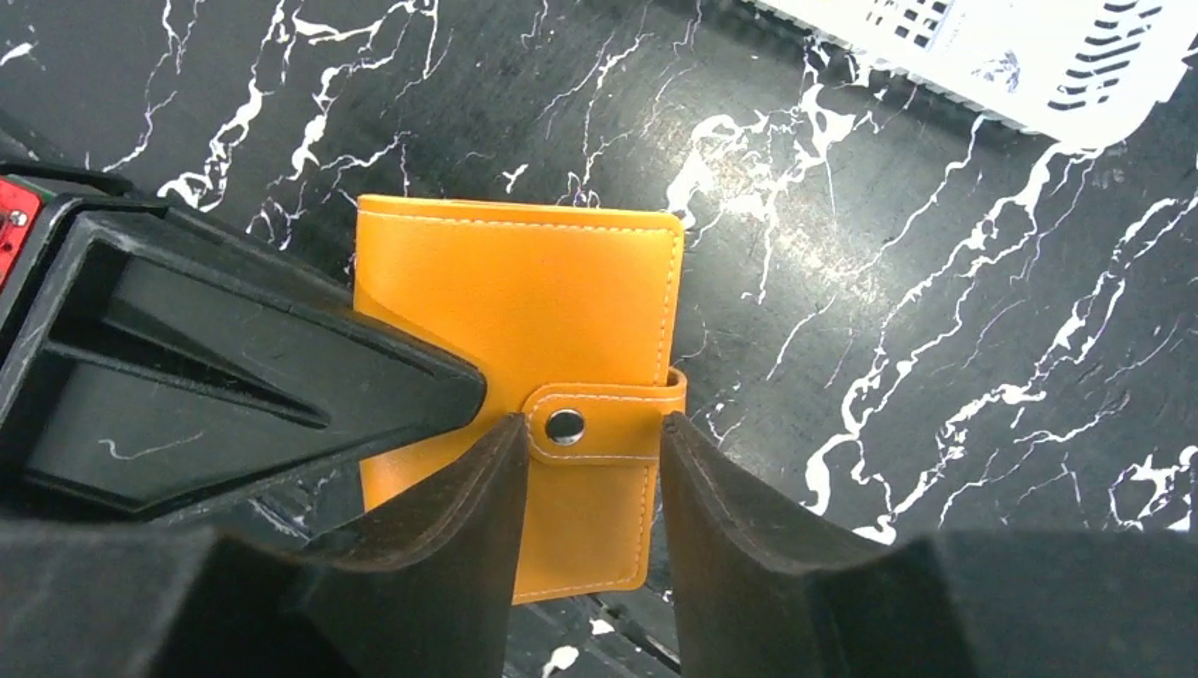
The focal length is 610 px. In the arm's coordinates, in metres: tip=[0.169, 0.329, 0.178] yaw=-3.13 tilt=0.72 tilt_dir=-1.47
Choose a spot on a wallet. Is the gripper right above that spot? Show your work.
Wallet: pixel (530, 286)
Where the gripper would land: (593, 420)
Offset right in the picture ≈ -0.015 m
Offset up in the picture ≈ 0.034 m
Picture right, in the arm's axes = (cos(yaw), sin(yaw)) = (cos(-3.13), sin(-3.13)) = (-1.000, -0.012)
Picture up, in the arm's axes = (-sin(yaw), cos(yaw)) = (0.012, -1.000)
Move = offset right × picture right + offset up × picture up = -0.015 × (-1.000, -0.012) + 0.034 × (0.012, -1.000) = (0.015, -0.034) m
New position = tip + move = (0.169, 0.329) + (0.015, -0.034) = (0.184, 0.295) m
Distance to move = √(0.015² + (-0.034)²) = 0.037 m
Lined up (within 0.02 m)? 0.037 ≥ 0.02, so no
